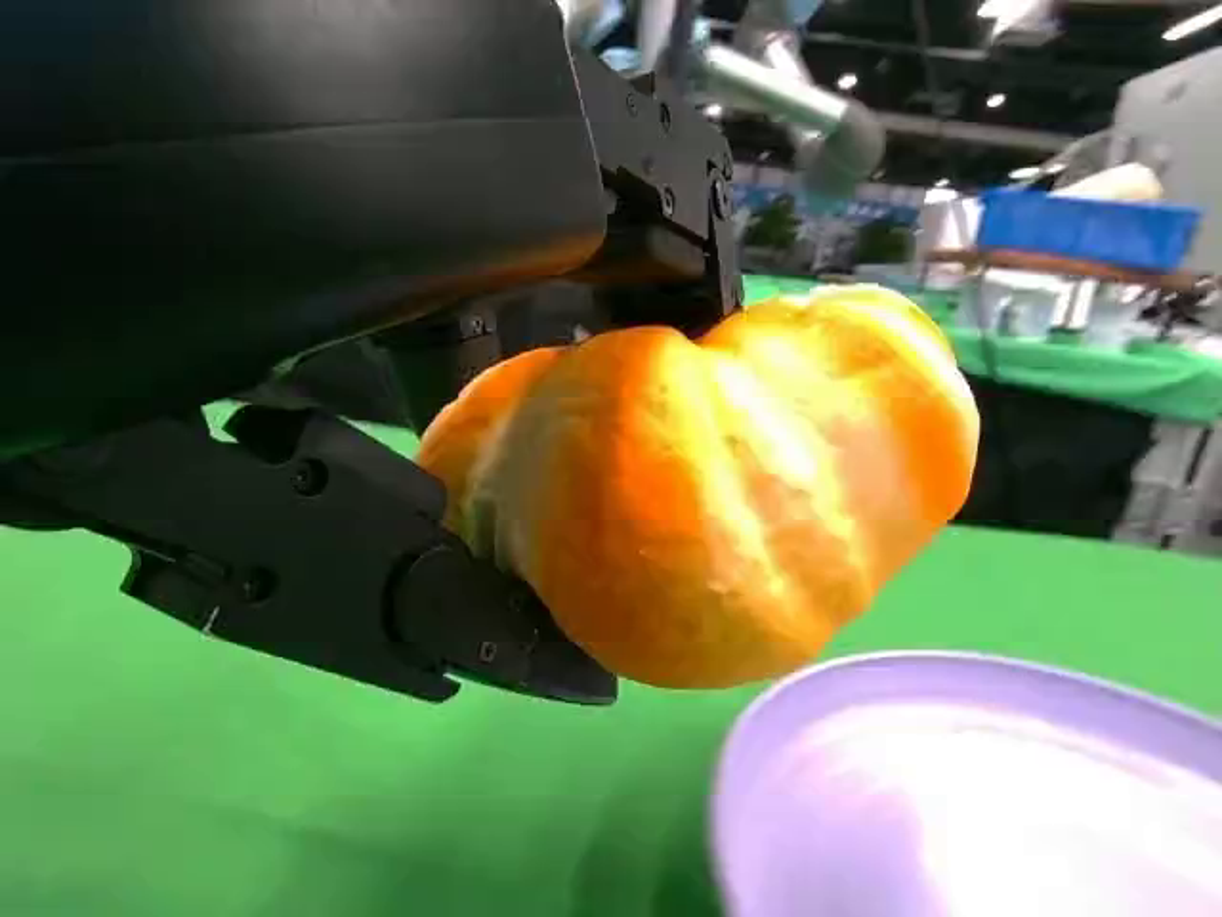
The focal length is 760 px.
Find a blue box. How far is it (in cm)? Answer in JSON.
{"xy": [1148, 237], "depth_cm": 90.5}
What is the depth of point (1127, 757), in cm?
23.5
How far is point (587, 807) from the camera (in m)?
0.207
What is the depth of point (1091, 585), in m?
0.404
